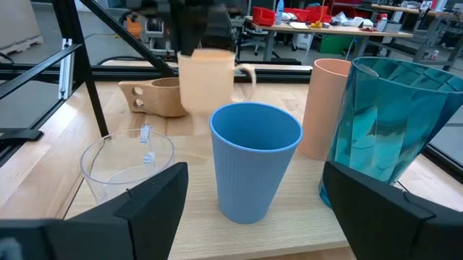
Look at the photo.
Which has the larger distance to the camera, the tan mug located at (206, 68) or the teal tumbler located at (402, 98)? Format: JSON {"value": "tan mug"}
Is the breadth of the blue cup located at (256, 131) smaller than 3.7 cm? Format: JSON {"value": false}
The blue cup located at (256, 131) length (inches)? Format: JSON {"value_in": 4.6}
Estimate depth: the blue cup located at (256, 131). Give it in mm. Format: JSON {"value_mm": 250}
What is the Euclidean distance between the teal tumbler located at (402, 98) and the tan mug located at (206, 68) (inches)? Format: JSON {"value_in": 9.5}
